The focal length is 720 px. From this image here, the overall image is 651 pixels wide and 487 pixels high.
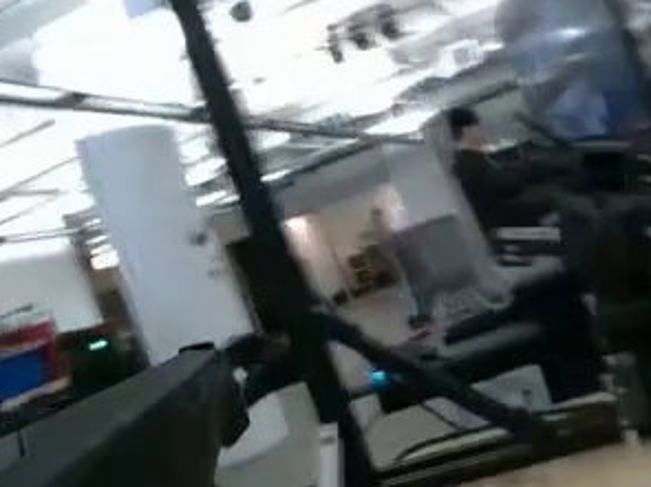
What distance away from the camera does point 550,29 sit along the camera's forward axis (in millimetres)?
1088

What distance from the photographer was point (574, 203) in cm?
56.5

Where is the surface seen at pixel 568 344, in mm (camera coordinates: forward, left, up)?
(1149, -404, -169)

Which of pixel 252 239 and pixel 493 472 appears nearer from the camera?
pixel 493 472

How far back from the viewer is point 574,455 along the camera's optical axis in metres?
0.728

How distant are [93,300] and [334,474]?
4.942 metres

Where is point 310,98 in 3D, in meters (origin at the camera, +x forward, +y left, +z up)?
(5.118, 0.088, 1.017)

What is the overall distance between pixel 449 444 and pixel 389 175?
13.482 ft

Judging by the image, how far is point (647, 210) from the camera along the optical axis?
557 mm

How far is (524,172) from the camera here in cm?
64.8

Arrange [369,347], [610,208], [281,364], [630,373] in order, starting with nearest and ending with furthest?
[610,208]
[630,373]
[369,347]
[281,364]

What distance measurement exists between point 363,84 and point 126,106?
5.313 ft

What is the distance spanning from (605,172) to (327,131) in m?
4.544

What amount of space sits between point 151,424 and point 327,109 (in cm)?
510.6

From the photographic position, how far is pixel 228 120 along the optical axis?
2.819 ft

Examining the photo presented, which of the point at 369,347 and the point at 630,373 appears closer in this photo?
the point at 630,373

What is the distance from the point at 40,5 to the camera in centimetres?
464.7

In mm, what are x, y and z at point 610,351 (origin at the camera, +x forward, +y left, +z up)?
(734, -305, -116)

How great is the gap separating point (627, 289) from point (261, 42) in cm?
470.4

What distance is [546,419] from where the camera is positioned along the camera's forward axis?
806 mm

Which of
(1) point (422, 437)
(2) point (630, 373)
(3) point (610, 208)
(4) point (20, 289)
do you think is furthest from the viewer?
(4) point (20, 289)

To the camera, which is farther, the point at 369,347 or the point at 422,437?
the point at 422,437

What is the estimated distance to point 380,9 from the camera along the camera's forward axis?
4971mm
